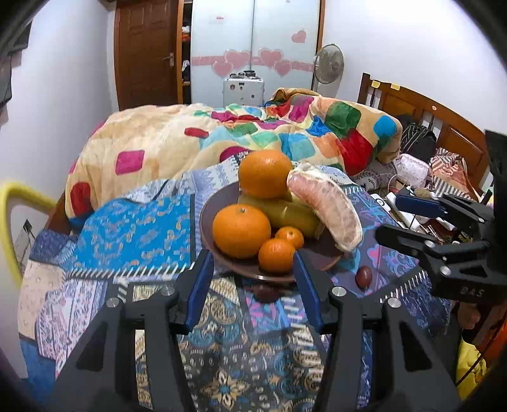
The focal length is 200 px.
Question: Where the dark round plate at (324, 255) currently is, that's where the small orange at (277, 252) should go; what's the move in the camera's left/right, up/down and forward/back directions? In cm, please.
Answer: 6.0 centimeters to the right, 1.4 centimeters down, 3.3 centimeters forward

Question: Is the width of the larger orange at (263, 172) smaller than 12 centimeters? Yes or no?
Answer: yes

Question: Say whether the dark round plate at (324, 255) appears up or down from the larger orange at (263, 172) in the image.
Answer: down

